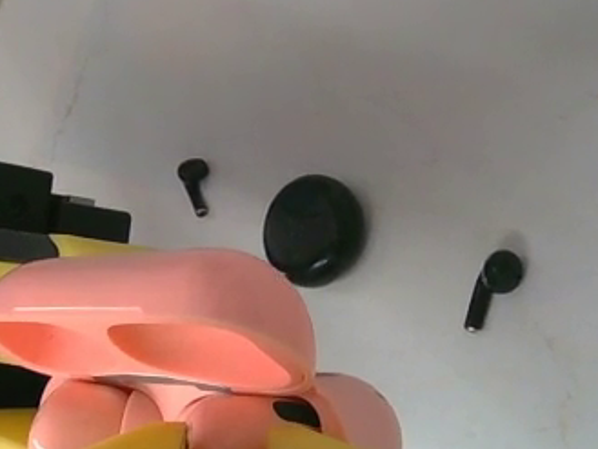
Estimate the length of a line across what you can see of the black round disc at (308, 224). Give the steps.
Physical span ≈ 4.5 cm
Edge pixels: (278, 194), (350, 266)
Span in the image = sqrt((350 - 278)^2 + (266 - 194)^2) = 102 px
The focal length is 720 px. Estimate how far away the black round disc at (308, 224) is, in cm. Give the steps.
Depth = focal length * physical span / span in the image = 720 * 4.5 / 102 = 31.8 cm
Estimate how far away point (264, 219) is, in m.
0.351
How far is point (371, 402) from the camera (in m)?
0.113
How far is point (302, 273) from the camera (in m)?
0.303
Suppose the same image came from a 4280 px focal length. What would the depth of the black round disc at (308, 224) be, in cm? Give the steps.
Depth = focal length * physical span / span in the image = 4280 * 4.5 / 102 = 188.8 cm
